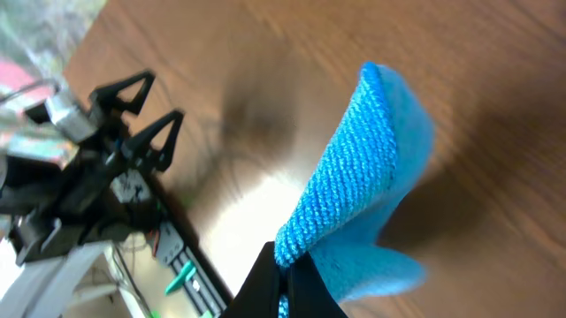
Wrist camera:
How far is the spot at column 22, row 201 from where the picture was taken in cm? Round it. Say it as you would aloud.
thirty-three centimetres

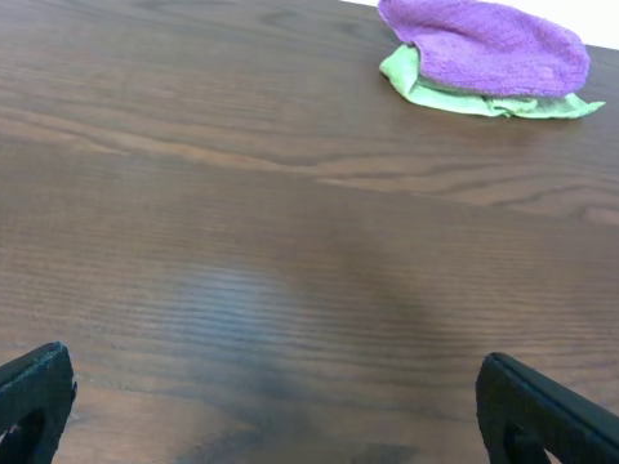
How far is the spot at column 414, row 409 from where the picture was taken in cm? Round it. Say it as you would aloud.
twenty-three centimetres

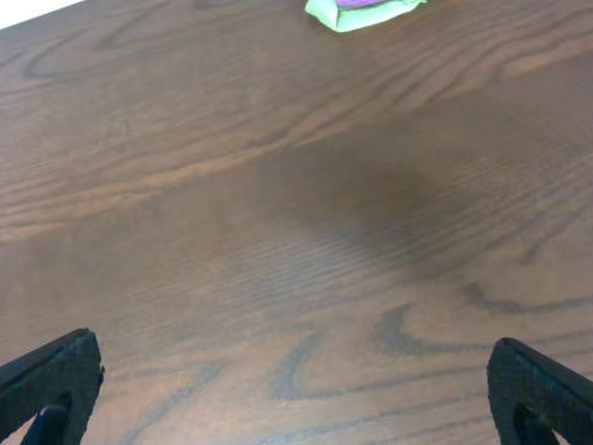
How far is the spot at column 66, row 305 from where the picture was taken in cm? Round it. Say it as you would aloud.
thirty-seven centimetres

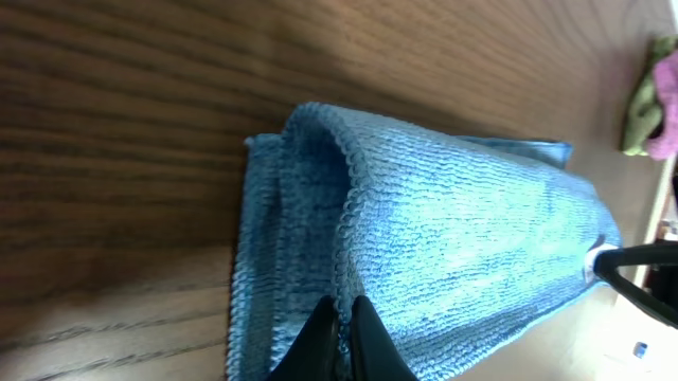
How far is the spot at column 521, row 129 from where the picture was taken in cm? Round it. Say it as you would aloud.
twenty-three centimetres

